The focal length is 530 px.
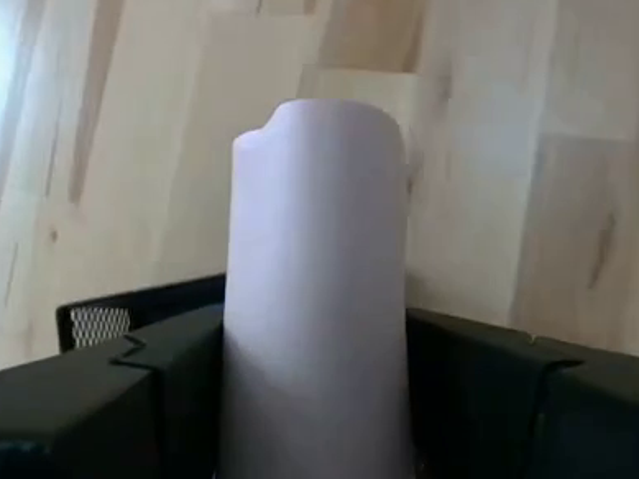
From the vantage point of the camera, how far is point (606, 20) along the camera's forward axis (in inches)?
7.65

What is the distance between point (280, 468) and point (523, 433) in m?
0.03

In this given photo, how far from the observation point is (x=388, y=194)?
0.299ft

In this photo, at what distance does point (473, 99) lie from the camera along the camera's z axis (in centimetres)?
20.1

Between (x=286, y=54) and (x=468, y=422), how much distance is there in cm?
17.8

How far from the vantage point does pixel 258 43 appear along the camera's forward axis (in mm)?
222

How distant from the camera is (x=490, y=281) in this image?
0.633 ft

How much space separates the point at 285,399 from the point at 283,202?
0.03m

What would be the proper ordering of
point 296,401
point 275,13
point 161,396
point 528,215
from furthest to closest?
point 275,13, point 528,215, point 296,401, point 161,396

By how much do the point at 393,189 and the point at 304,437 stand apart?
0.04 metres

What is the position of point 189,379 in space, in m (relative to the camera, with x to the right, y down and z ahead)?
(-0.017, 0.018, 0.068)

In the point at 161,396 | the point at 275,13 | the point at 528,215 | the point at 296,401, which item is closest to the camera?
the point at 161,396

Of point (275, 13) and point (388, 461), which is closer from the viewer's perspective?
point (388, 461)

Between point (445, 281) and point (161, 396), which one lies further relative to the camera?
point (445, 281)

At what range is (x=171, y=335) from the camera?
0.247 ft

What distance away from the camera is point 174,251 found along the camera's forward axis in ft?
0.72

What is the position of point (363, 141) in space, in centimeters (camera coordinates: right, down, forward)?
(0.7, -1.6, 9.0)

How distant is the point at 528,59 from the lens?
19.8 centimetres

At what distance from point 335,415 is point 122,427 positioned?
3.9 cm

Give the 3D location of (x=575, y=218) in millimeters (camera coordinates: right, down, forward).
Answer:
(87, -7, 190)

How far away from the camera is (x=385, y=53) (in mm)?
210

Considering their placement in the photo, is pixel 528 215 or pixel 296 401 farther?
pixel 528 215
